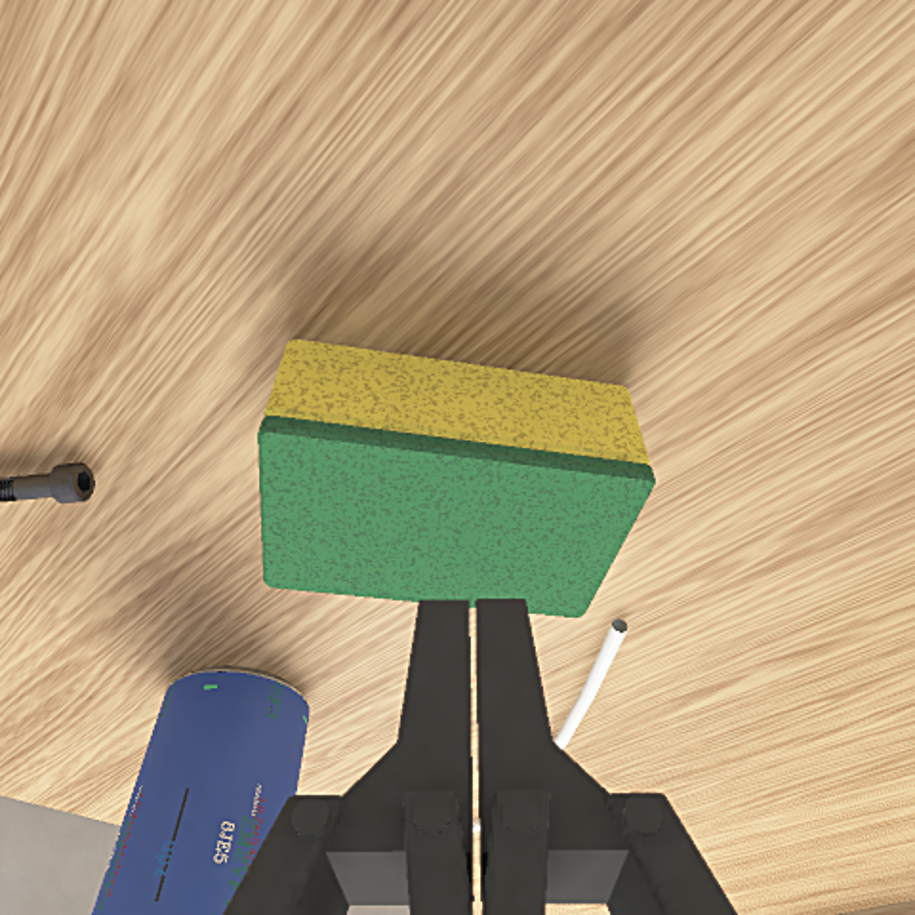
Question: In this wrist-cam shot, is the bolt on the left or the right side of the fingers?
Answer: left

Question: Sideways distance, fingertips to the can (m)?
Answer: left by 0.098 m

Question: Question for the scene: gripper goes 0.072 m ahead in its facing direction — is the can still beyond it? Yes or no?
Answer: no

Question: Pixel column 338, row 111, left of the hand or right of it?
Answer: left

